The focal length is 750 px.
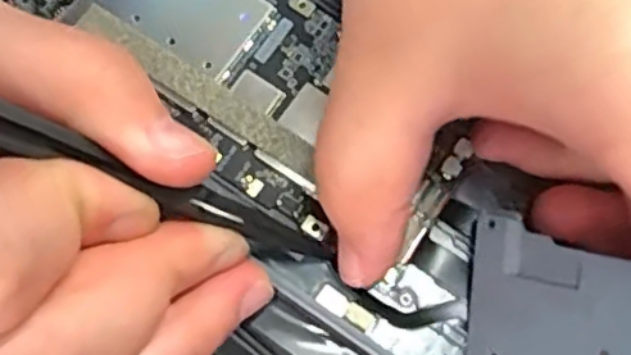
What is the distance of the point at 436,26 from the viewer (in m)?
0.113

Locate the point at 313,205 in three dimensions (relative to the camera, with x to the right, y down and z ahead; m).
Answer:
(0.000, 0.006, 0.163)

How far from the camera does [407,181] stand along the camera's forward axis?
0.135m

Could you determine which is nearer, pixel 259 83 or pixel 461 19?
pixel 461 19

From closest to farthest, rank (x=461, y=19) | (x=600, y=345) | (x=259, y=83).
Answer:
(x=461, y=19) < (x=600, y=345) < (x=259, y=83)

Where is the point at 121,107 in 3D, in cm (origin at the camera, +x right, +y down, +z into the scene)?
(-3.2, -1.2, 12.6)

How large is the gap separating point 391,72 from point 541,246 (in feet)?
0.157

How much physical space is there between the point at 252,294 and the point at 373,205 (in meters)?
0.031

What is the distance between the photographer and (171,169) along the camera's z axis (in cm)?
12.8

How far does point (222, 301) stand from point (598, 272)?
70mm

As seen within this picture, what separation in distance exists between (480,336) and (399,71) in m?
0.062

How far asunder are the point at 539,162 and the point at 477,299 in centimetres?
3.2

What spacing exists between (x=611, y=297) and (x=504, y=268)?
24 mm

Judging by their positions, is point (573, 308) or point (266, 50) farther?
point (266, 50)

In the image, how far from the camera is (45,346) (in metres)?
0.112

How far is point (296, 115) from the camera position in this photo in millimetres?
167

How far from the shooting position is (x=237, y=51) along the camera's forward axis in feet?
0.564

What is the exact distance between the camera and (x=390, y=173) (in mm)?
133

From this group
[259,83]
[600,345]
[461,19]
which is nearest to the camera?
[461,19]

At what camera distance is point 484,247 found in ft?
0.499

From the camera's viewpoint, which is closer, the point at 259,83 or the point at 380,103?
the point at 380,103

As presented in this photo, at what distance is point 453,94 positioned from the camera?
11.9 centimetres

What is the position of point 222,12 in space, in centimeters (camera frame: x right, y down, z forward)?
(-2.1, -3.8, 17.3)
